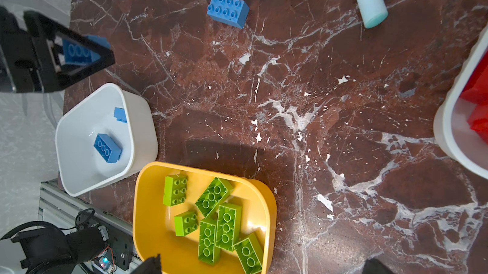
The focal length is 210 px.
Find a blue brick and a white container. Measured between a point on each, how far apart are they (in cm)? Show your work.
Blue brick: pixel (226, 9), depth: about 32.5 cm
White container: pixel (87, 173), depth: about 48.3 cm
Difference across the image: about 43.7 cm
Depth difference = 48.3 - 32.5 = 15.8 cm
Total distance = sqrt(difference across the image^2 + depth difference^2) = sqrt(43.7^2 + 15.8^2) = 46.5 cm
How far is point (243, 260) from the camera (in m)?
0.311
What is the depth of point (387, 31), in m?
0.255
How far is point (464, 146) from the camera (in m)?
0.220
